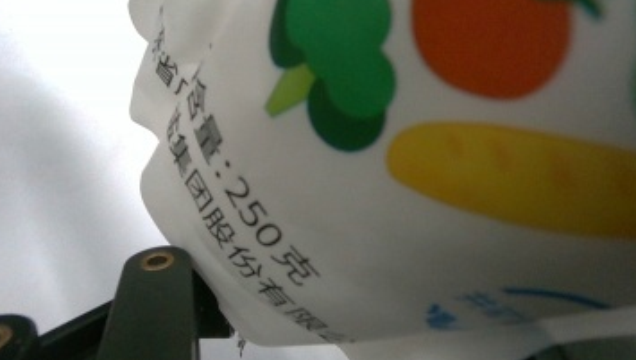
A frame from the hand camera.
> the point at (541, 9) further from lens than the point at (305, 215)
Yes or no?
No.
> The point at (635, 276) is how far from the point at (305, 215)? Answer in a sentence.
The Euclidean distance from the point at (305, 215) to the point at (635, 276) measures 1.6 inches.
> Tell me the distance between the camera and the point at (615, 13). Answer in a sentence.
Seen from the camera, the point at (615, 13) lies at a depth of 1.4 inches.
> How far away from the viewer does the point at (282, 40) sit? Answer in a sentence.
The distance between the lens and the point at (282, 40) is 2.1 inches.
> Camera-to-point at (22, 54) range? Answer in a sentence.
The distance from the camera to the point at (22, 54) comes out to 8.4 inches.
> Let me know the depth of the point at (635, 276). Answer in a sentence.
The point at (635, 276) has a depth from the camera of 1.8 inches.
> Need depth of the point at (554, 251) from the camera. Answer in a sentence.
Measured from the camera, the point at (554, 251) is 1.9 inches away.
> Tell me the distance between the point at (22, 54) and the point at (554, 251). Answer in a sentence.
Between the point at (22, 54) and the point at (554, 251), the distance is 10.8 inches.
